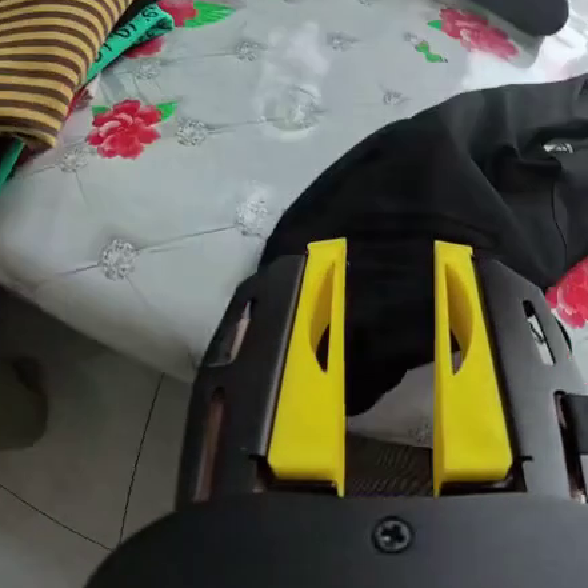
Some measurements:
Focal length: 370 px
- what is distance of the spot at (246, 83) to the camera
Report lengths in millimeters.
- 379 millimetres
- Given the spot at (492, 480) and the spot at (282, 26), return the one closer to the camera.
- The spot at (492, 480)
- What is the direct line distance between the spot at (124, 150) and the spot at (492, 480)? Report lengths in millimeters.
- 386 millimetres
